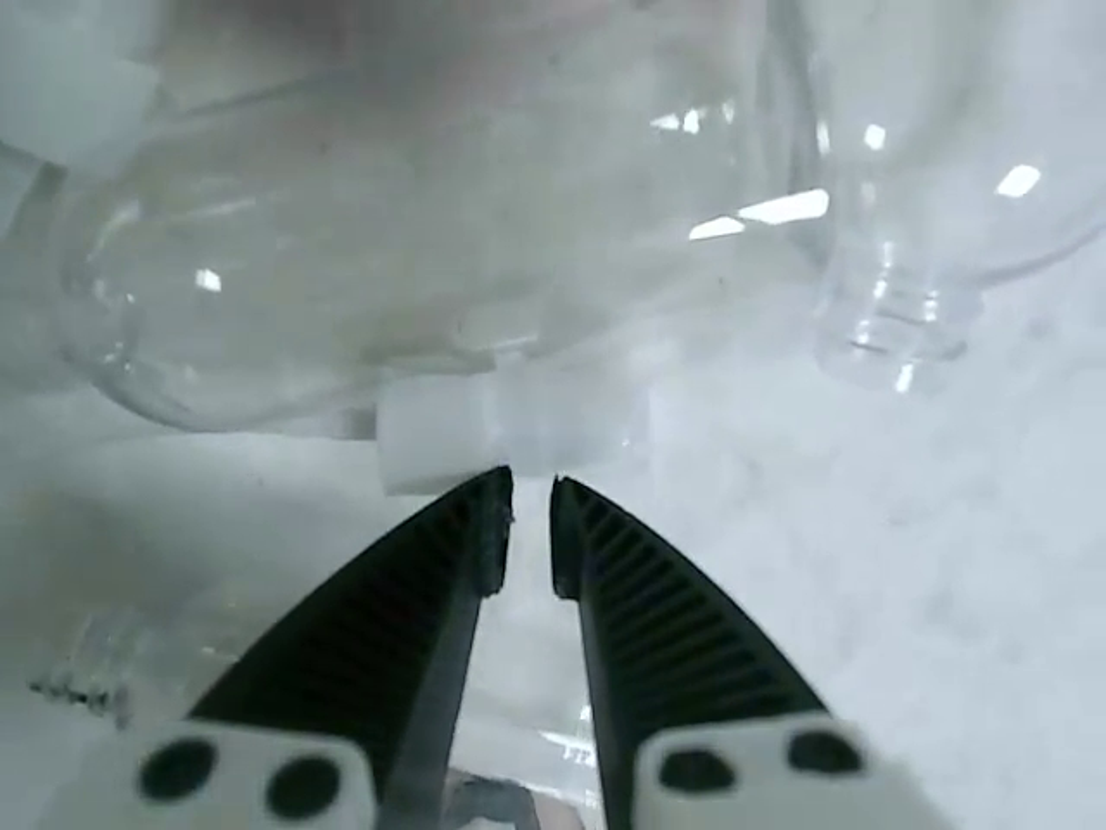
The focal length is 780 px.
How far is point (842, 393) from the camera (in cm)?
13.9
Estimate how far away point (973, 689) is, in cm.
16.2
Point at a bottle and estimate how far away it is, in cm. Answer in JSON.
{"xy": [270, 255], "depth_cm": 13.0}
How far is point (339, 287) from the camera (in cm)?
13.6
